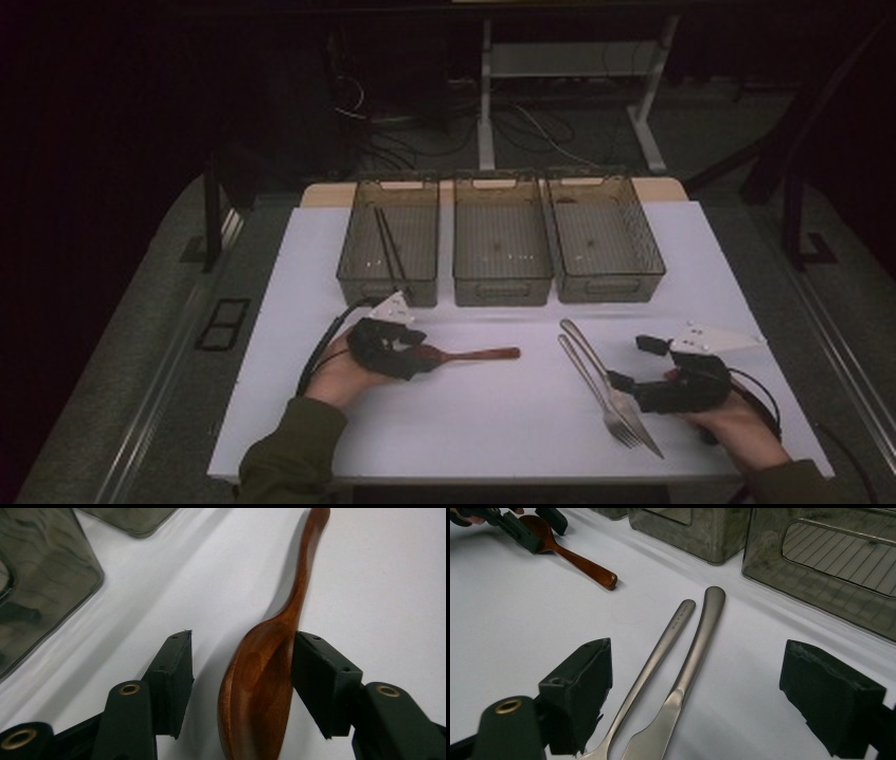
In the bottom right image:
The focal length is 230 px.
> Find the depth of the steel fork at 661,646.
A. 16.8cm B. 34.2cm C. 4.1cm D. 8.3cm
A
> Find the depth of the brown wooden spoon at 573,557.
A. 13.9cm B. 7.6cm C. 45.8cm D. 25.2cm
D
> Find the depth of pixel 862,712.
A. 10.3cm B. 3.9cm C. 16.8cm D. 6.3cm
D
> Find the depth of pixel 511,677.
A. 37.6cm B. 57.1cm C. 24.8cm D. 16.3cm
D
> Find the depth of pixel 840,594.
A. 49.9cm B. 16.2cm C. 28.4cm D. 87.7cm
B
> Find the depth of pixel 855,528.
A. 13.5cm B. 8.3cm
A
